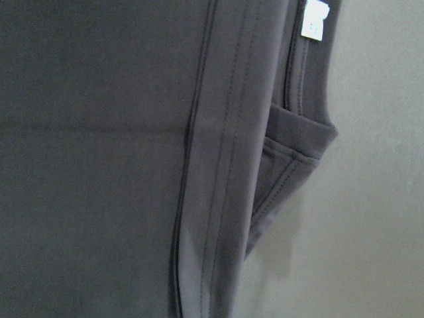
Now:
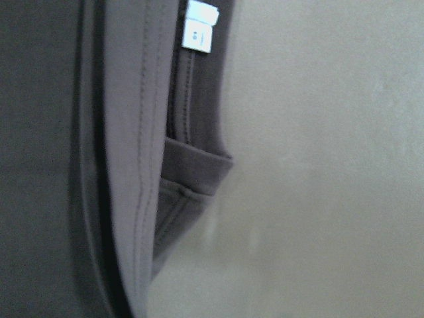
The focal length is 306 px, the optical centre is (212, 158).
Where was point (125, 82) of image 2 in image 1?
[259, 63]
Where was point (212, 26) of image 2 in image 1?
[324, 19]
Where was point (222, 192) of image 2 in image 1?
[324, 159]
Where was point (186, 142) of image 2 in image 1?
[299, 114]
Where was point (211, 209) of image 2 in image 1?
[314, 173]
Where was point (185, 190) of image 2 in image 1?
[297, 154]
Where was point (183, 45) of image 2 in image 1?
[301, 34]
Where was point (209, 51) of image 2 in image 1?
[320, 39]
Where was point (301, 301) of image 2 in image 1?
[383, 260]
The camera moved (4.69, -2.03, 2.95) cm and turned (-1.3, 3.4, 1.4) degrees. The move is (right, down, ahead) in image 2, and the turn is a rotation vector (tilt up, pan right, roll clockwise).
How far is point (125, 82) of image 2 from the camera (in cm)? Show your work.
In image 1: (259, 63)
Lens distortion: small
Without the rotation = (259, 63) rotated by (1.3, -3.4, -1.4) degrees = (238, 55)
Disparity in x = 238 - 125 = 113 px
Pixels from centre = 238 - 212 = 26 px
Depth = (focal length * move right - pixels from centre * move ahead) / disparity = (306 * 4.69 - 26 * 2.95) / 113 = (1435.14 - 76.7) / 113 = 1358.44 / 113 = 12.0 cm
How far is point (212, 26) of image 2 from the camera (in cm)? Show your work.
In image 1: (324, 19)
Lens distortion: small
Without the rotation = (324, 19) rotated by (1.3, -3.4, -1.4) degrees = (301, 11)
Disparity in x = 301 - 212 = 89 px
Pixels from centre = 301 - 212 = 89 px
Depth = (focal length * move right - pixels from centre * move ahead) / disparity = (306 * 4.69 - 89 * 2.95) / 89 = (1435.14 - 262.55) / 89 = 1172.59 / 89 = 13.2 cm
